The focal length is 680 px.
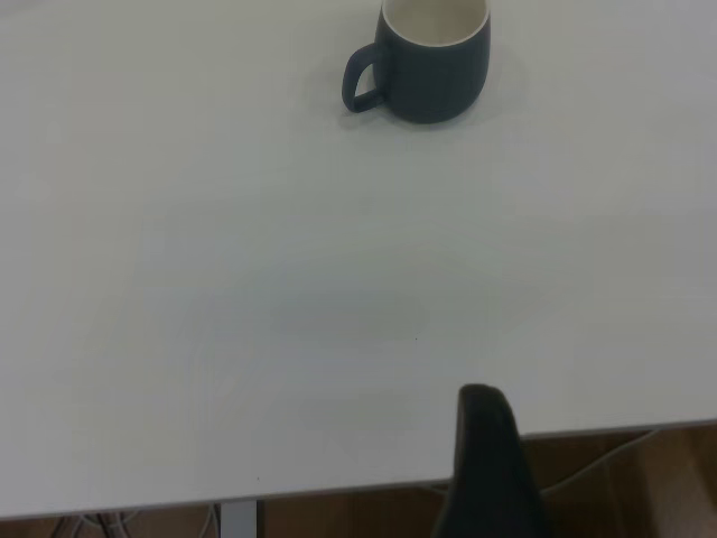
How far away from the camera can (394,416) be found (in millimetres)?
467

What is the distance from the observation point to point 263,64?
0.594 m

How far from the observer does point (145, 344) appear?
0.491 meters

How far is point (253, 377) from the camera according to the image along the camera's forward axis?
480mm

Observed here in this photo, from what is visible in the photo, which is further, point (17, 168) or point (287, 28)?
point (287, 28)

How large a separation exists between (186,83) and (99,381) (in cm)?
26.2

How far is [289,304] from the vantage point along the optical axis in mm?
502

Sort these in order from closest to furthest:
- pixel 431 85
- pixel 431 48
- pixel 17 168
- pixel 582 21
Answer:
pixel 431 48 → pixel 431 85 → pixel 17 168 → pixel 582 21

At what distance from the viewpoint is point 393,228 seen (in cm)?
52.6

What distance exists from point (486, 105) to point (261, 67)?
0.195m

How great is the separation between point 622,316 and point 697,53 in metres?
0.259

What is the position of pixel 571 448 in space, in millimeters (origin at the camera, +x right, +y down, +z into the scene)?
(390, 326, 1309)

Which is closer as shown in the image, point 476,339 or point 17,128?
point 476,339

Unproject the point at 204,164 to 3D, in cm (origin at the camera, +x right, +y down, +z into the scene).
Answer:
(-13.0, -9.1, 55.3)

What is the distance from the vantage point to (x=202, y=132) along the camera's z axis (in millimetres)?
566

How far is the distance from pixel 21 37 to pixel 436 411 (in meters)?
0.635

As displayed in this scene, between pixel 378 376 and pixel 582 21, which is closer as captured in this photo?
pixel 378 376

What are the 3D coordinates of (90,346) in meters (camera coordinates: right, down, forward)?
(-0.196, 0.050, 0.491)

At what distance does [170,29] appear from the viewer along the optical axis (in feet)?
2.008

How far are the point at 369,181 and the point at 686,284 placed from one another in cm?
24.7

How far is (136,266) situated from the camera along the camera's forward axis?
517mm

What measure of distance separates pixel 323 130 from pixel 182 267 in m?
0.161

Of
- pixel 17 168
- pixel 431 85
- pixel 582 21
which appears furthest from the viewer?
pixel 582 21
